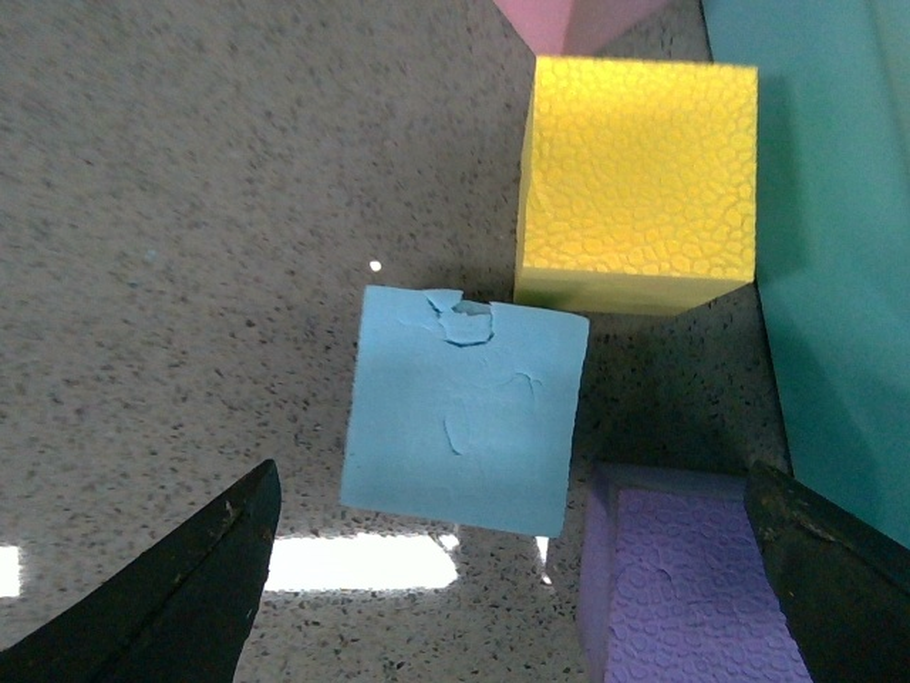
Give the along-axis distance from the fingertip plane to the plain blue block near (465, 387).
About 41 mm
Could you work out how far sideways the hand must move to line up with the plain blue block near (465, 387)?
Left: 6 mm
